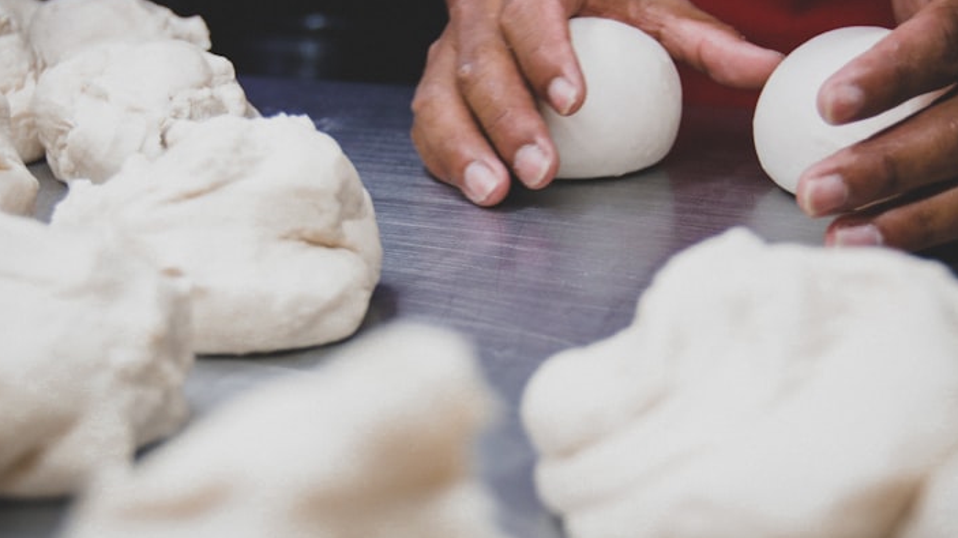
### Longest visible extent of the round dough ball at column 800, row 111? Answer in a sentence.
Along its longest axis, the round dough ball at column 800, row 111 measures 68 mm.

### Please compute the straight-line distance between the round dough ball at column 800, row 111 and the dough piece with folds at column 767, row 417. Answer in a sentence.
The round dough ball at column 800, row 111 and the dough piece with folds at column 767, row 417 are 202 mm apart.

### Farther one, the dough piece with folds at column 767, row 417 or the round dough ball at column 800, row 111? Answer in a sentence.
Between the dough piece with folds at column 767, row 417 and the round dough ball at column 800, row 111, the object deeper in the scene is the round dough ball.

